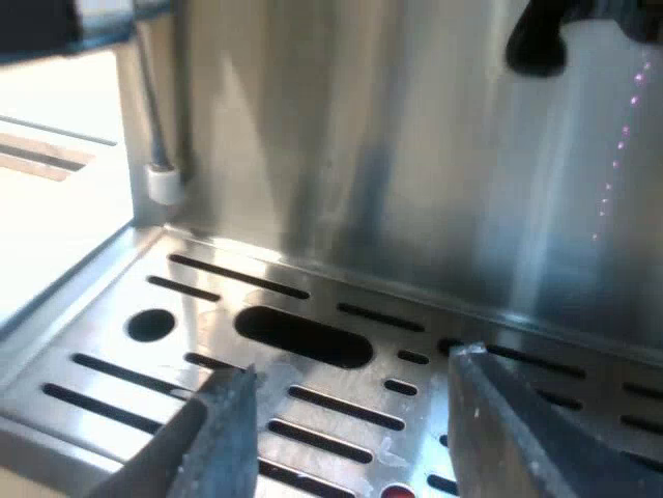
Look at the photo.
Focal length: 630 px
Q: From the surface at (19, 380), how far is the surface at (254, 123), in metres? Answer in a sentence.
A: The distance from the surface at (19, 380) to the surface at (254, 123) is 0.125m.
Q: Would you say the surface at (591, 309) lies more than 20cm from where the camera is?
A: Yes
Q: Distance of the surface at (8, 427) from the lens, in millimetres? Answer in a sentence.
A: Seen from the camera, the surface at (8, 427) lies at a depth of 208mm.
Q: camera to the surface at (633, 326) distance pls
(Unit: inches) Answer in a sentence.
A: The surface at (633, 326) appears at a camera distance of 9.3in.
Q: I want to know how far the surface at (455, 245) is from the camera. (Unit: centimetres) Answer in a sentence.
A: The surface at (455, 245) appears at a camera distance of 24.5cm.
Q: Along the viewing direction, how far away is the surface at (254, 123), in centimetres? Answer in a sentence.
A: In this image, the depth of the surface at (254, 123) is roughly 24.6cm.
